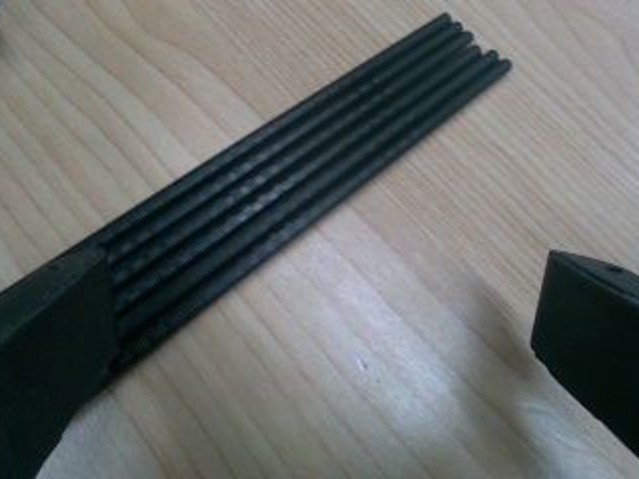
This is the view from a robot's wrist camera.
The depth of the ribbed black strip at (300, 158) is 0.117m.
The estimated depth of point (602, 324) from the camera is 0.074m.
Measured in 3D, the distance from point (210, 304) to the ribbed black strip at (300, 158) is 0.045m.
